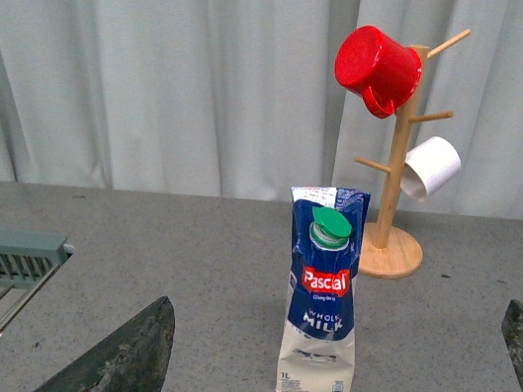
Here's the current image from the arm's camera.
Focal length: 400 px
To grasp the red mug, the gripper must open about 9 cm.
